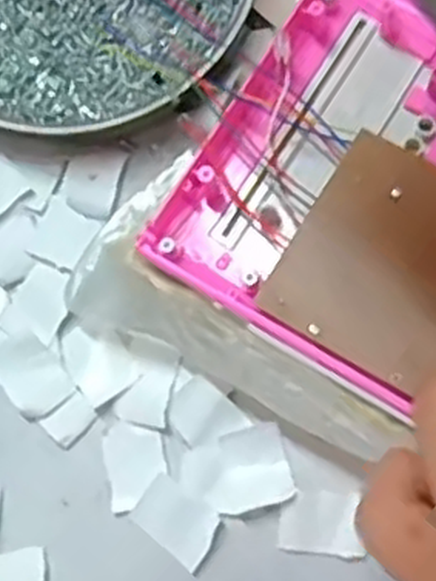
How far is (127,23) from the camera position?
0.33 metres

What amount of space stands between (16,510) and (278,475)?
9.0cm

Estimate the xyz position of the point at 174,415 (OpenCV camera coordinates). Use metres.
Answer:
(-0.014, 0.042, 0.303)

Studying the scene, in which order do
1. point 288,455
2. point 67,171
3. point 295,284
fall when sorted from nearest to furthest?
1. point 295,284
2. point 288,455
3. point 67,171

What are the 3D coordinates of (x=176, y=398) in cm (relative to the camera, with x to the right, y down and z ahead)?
(-1.4, 3.7, 30.3)

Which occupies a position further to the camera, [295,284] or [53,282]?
[53,282]

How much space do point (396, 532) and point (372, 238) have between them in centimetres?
9.0

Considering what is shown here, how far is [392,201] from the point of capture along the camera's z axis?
0.27 meters

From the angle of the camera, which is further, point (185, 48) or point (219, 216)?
point (185, 48)

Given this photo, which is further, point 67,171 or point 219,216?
point 67,171

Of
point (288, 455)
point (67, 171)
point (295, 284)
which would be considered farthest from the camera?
point (67, 171)

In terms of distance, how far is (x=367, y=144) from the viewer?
0.908ft

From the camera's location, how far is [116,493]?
11.87 inches

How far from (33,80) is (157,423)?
0.13 meters

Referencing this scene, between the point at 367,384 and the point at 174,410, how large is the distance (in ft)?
0.25

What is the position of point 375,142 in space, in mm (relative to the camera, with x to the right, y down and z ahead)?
(51, -48, 276)

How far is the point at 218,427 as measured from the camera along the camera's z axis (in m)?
0.30

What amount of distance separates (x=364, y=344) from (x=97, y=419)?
10.1cm

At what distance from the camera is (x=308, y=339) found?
0.27 m

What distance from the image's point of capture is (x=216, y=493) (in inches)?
11.67

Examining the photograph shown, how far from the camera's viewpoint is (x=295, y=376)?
10.55 inches

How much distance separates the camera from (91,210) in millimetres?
322

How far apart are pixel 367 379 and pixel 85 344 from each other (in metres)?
0.11
